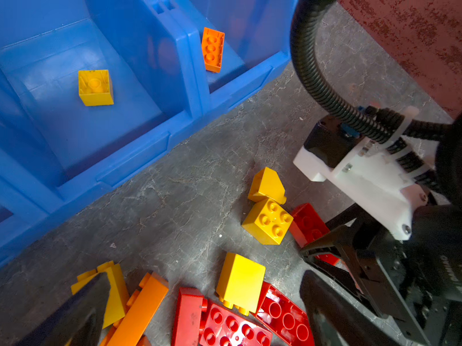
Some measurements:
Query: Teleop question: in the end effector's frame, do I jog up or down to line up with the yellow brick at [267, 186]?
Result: down
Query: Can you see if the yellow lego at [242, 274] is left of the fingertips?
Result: no
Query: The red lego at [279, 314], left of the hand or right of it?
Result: right
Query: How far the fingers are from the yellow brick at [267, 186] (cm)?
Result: 14.4 cm
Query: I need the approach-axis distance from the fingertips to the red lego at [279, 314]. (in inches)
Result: 1.9 in
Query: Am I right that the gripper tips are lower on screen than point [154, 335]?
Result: no
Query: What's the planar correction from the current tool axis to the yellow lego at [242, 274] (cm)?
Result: 3.7 cm right, then 7.5 cm down
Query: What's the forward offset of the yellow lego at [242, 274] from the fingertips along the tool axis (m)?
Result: 0.061 m
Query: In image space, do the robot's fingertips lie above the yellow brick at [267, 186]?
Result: no
